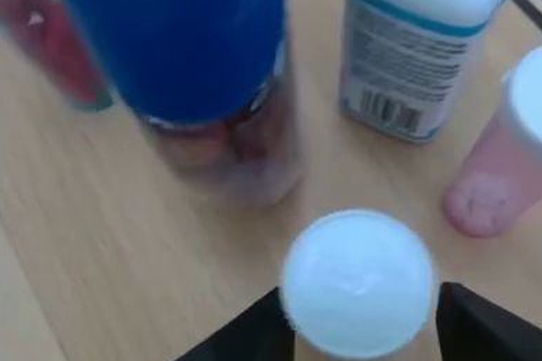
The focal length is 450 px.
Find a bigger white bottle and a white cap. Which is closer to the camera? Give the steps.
Bigger white bottle: pixel (418, 13), depth ~ 10.2 cm
White cap: pixel (358, 291), depth ~ 7.4 cm
Depths: 7.4 < 10.2
Closer: white cap
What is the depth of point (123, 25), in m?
0.072
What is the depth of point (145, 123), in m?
0.089
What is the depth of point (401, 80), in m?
0.125
